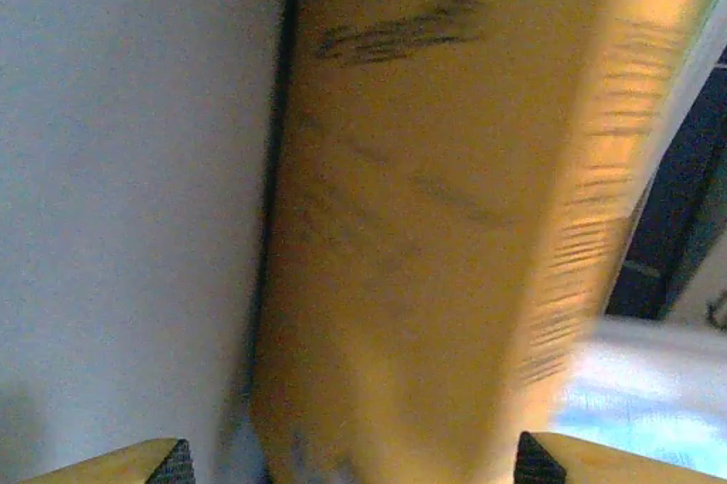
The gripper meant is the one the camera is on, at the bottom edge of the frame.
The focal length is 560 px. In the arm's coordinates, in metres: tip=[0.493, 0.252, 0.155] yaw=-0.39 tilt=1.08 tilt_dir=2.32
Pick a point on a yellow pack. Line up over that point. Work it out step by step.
Yellow pack: pixel (442, 196)
Where the gripper would land: (462, 431)
Gap right in the picture ≈ -0.003 m
Gap up in the picture ≈ 0.044 m
Picture right, in the arm's axes = (cos(yaw), sin(yaw)) = (cos(-0.39), sin(-0.39)) = (0.925, -0.380)
Picture up, in the arm's axes = (-sin(yaw), cos(yaw)) = (0.380, 0.925)
Move = gap right · picture right + gap up · picture up = -0.003 · (0.925, -0.380) + 0.044 · (0.380, 0.925) = (0.014, 0.042) m
Goal = tip + move = (0.493, 0.252) + (0.014, 0.042) = (0.507, 0.294) m
Length of the move = √(0.014² + 0.042²) = 0.044 m
Lined up already (within 0.02 m)? 0.044 ≥ 0.02, so no
